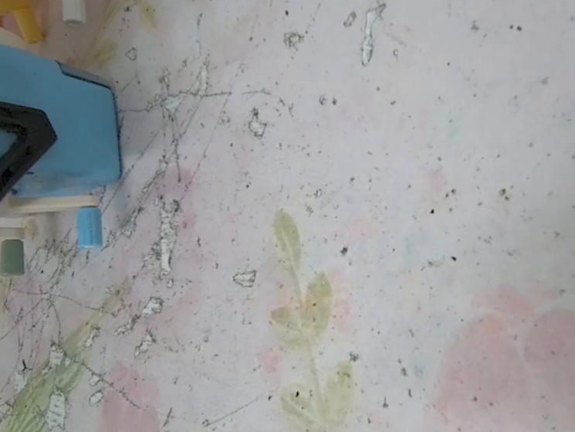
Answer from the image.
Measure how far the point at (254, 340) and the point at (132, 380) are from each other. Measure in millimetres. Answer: 97 mm
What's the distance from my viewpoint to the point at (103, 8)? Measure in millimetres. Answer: 336 mm
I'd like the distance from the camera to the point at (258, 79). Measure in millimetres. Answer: 238 mm
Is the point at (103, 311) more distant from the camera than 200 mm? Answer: Yes
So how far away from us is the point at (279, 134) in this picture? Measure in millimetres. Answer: 227 mm
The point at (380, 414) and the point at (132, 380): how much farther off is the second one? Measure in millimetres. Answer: 114 mm
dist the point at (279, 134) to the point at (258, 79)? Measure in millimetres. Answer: 28 mm
